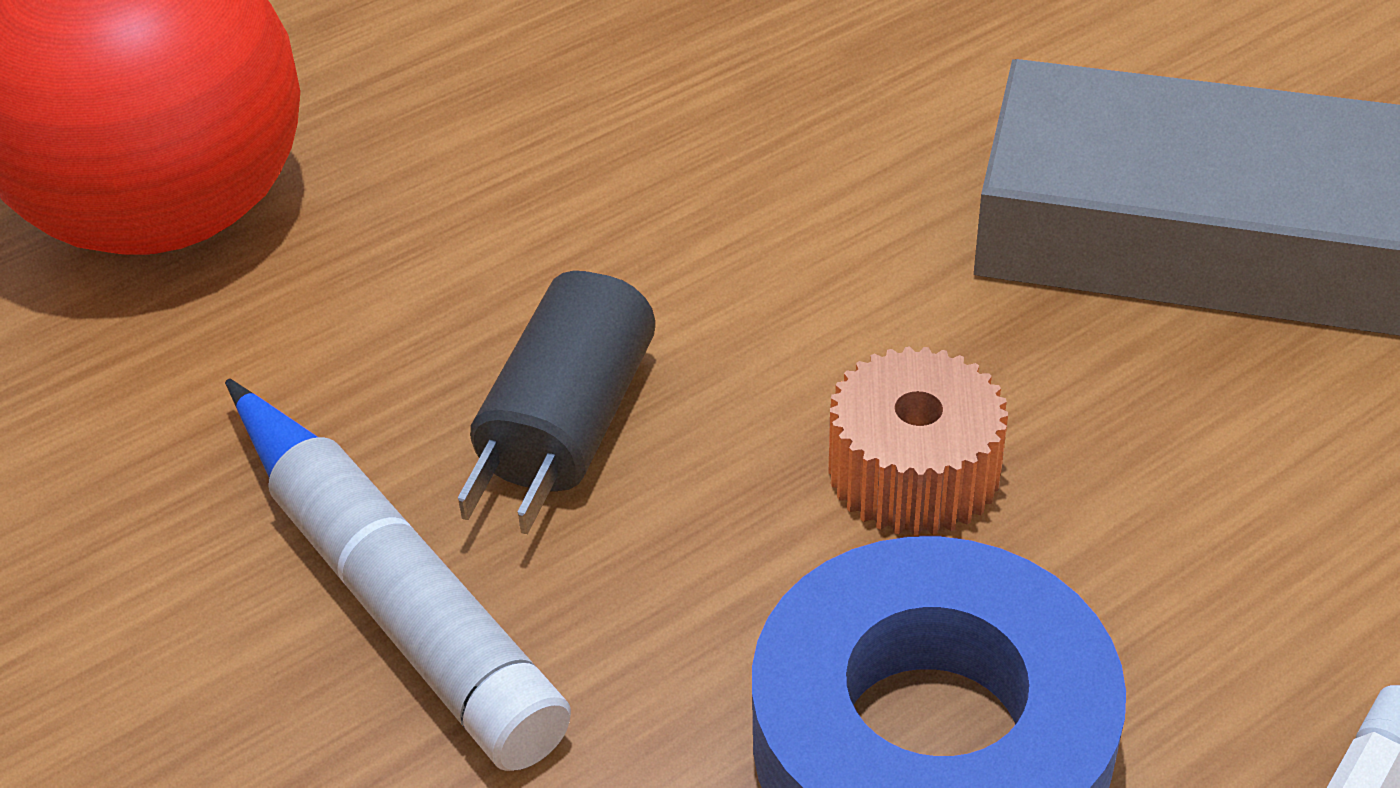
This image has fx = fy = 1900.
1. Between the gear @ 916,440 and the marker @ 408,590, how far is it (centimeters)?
10.3 cm
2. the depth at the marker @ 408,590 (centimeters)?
35.4 cm
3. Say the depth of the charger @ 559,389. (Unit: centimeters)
38.2 cm
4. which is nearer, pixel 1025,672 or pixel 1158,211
pixel 1025,672
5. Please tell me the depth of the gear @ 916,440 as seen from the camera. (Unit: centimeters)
37.4 cm
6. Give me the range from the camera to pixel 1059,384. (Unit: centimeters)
40.9 cm
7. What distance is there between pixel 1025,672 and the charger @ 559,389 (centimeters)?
11.0 cm
